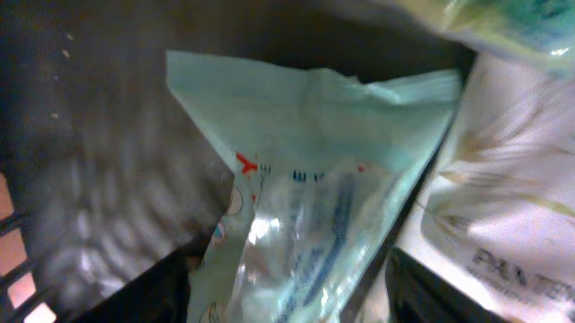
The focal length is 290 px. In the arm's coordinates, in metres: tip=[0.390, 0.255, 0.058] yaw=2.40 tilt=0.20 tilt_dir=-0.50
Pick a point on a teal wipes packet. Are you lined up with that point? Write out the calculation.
Teal wipes packet: at (324, 139)
Where the gripper would land: (303, 198)
Gap right in the picture ≈ 0.009 m
Gap up in the picture ≈ 0.038 m
Picture right, in the arm's axes = (cos(yaw), sin(yaw)) = (cos(2.40), sin(2.40)) = (-0.737, 0.675)
Picture up, in the arm's axes = (-sin(yaw), cos(yaw)) = (-0.675, -0.737)
Move = gap right × picture right + gap up × picture up = 0.009 × (-0.737, 0.675) + 0.038 × (-0.675, -0.737) = (-0.032, -0.022) m
New position = tip + move = (0.390, 0.255) + (-0.032, -0.022) = (0.358, 0.233) m
Distance to move = √((-0.032)² + (-0.022)²) = 0.039 m
Lined up (within 0.02 m)? 0.039 ≥ 0.02, so no
